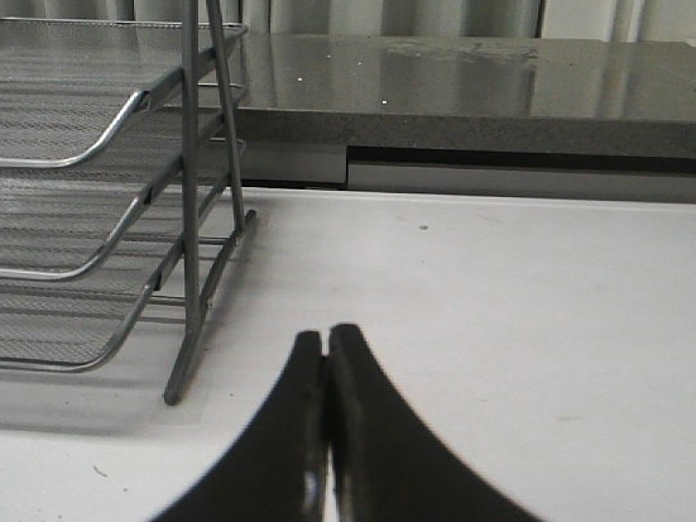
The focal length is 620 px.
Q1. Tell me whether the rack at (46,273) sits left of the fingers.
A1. Yes

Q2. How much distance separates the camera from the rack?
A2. Roughly 335 millimetres

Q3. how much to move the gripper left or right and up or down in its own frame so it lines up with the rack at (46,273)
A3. Left 152 millimetres, down 81 millimetres

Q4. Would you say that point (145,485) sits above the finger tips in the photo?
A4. No

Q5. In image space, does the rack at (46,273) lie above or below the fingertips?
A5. Above

